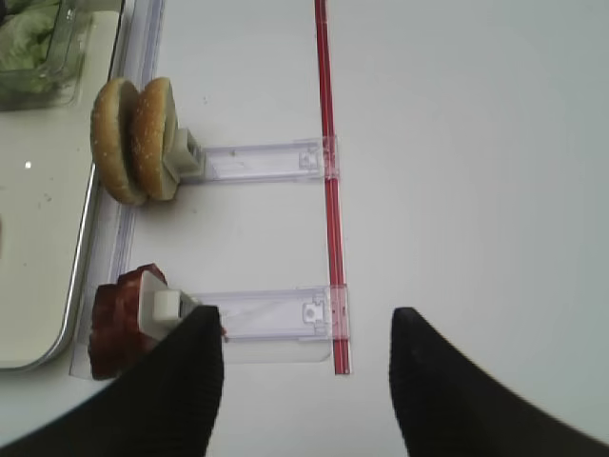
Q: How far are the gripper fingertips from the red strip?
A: Roughly 24.8 centimeters.
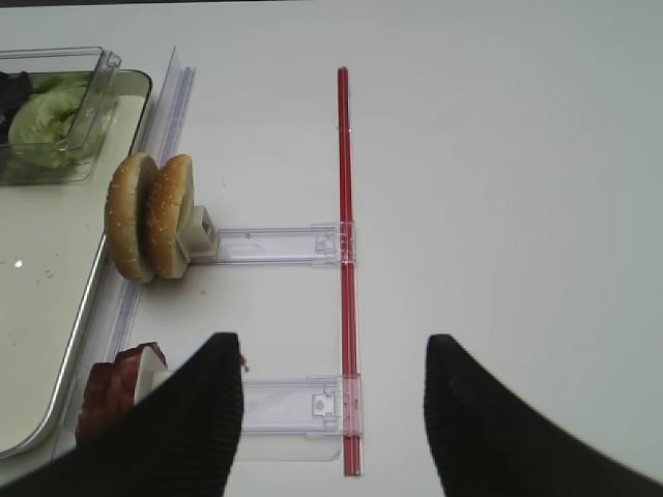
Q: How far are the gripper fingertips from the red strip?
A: Roughly 25.8 centimeters.
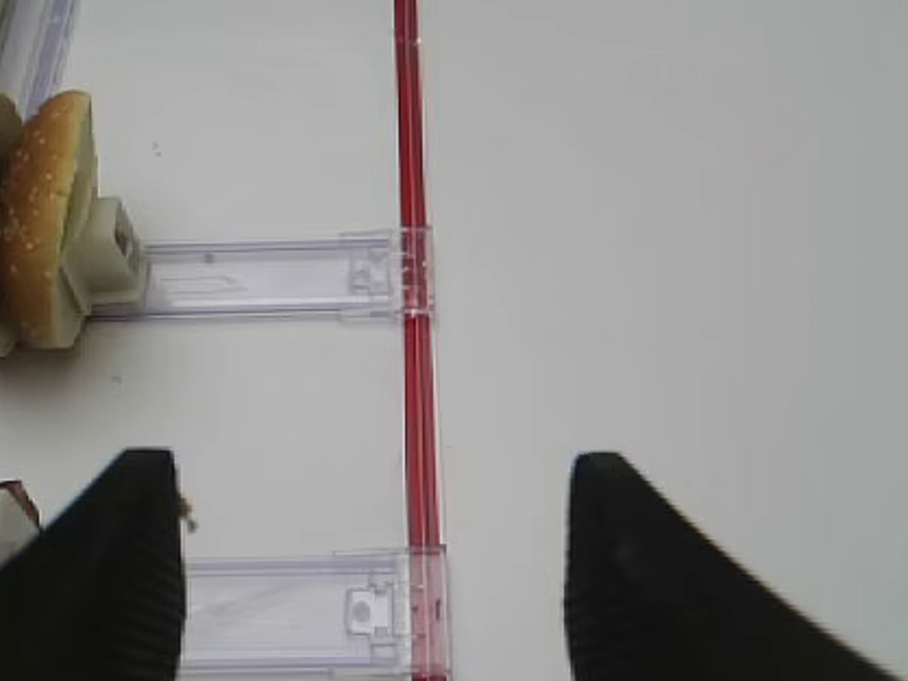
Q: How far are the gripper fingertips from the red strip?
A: Roughly 25.4 centimeters.
